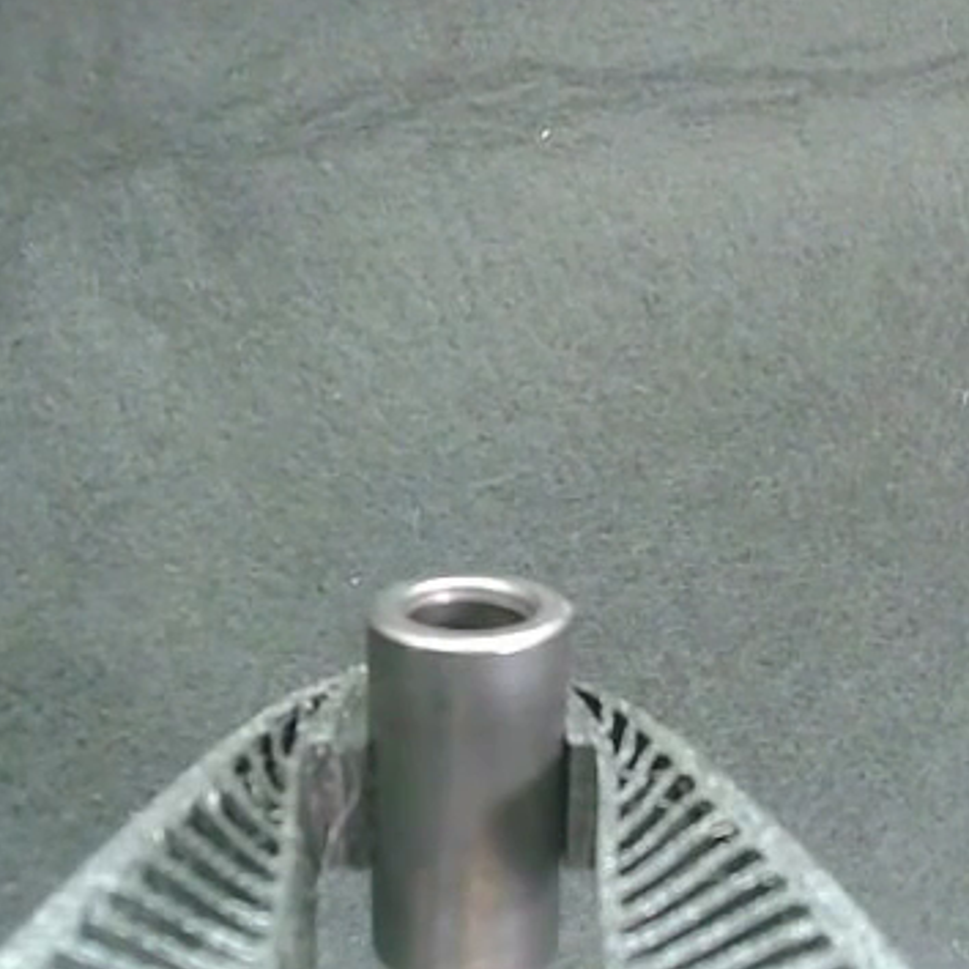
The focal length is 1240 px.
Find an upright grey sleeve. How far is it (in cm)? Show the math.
Location: (466, 685)
Edges: (348, 782), (567, 788)
Span in pixels = sqrt((567 - 348)**2 + (788 - 782)**2) = 219 px
Physical span ~ 2.1 cm
Depth = focal length * physical span / span in pixels = 1240 * 2.1 / 219 = 11.9 cm
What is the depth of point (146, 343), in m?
0.189
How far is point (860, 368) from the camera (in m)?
0.231
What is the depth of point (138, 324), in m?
0.190
